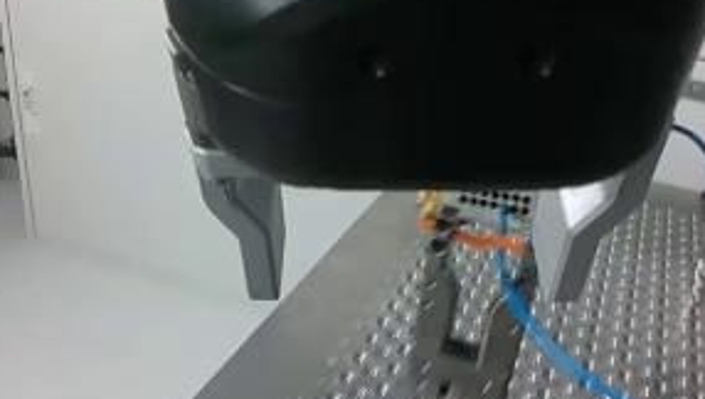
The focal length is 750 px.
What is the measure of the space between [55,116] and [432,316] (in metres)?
1.553

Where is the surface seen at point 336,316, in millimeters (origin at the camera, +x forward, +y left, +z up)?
(451, 10, -71)

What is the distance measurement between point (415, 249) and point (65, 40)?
1.225 m

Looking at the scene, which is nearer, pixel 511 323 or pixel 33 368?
pixel 511 323

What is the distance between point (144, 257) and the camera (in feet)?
5.548

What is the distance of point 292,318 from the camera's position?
17.48 inches

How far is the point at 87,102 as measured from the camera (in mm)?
1574

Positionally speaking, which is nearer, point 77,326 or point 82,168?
point 77,326

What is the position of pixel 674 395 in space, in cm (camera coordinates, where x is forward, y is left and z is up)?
(42.0, -18.1, -11.1)

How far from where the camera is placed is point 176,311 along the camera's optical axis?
1.606m

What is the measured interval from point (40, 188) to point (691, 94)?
4.438 feet

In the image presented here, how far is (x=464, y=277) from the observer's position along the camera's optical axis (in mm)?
509

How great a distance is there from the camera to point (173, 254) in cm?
165.8

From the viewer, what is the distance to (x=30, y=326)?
150.5cm

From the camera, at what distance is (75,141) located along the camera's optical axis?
1626 mm

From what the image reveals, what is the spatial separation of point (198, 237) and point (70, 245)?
35.7 cm

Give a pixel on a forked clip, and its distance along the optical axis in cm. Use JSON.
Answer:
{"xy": [467, 360], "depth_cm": 22.7}

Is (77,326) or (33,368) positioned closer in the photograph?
(33,368)
